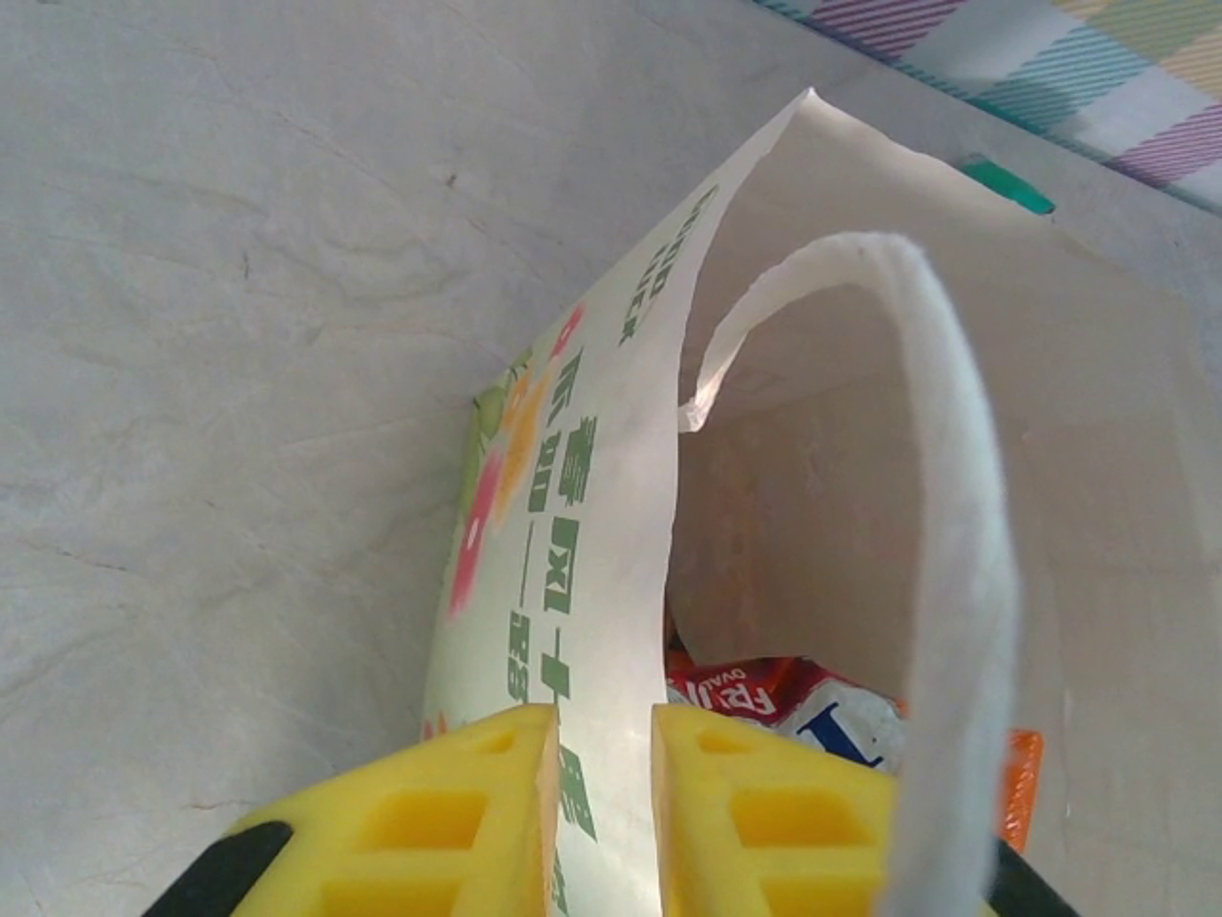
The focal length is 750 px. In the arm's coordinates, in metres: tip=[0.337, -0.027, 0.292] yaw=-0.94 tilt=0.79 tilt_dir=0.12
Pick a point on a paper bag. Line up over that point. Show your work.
Paper bag: pixel (611, 478)
Spot straight below the gripper: (332, 660)
Offset right in the image: about 0.021 m
Offset up in the image: about 0.042 m
Image right, in the arm's axes = (cos(yaw), sin(yaw)) = (cos(-0.94), sin(-0.94)) = (0.590, -0.808)
Image up, in the arm's axes = (-sin(yaw), cos(yaw)) = (0.808, 0.590)
Move = offset right * image right + offset up * image up = 0.021 * (0.590, -0.808) + 0.042 * (0.808, 0.590) = (0.046, 0.008) m
New position = tip + move = (0.337, -0.027) + (0.046, 0.008) = (0.383, -0.019) m
Length of the move = sqrt(0.046^2 + 0.008^2) = 0.047 m
Lined up before the move (within 0.02 m)? 0.047 >= 0.02, so no
